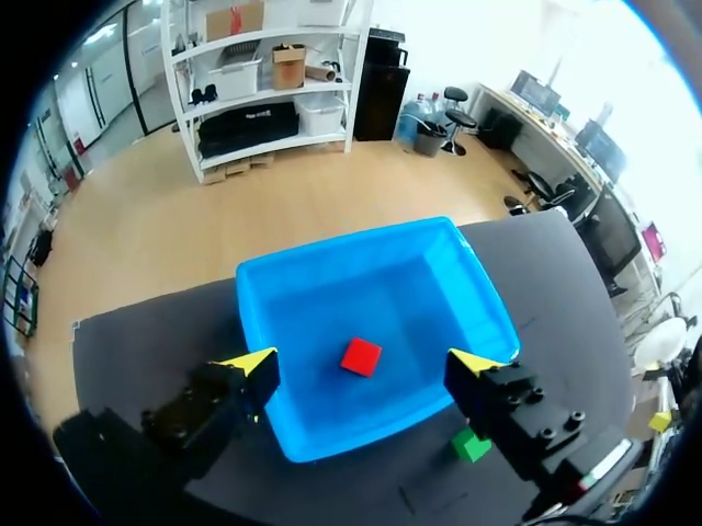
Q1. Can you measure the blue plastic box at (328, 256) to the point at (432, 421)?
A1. about 20.4 centimeters

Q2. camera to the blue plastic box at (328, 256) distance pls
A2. about 21.1 centimeters

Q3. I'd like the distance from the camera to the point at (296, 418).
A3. about 17.8 centimeters

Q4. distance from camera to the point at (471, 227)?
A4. about 34.3 centimeters

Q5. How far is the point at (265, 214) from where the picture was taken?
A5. about 119.2 centimeters

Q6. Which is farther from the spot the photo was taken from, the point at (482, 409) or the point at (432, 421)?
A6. the point at (432, 421)

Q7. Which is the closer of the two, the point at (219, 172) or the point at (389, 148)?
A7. the point at (219, 172)

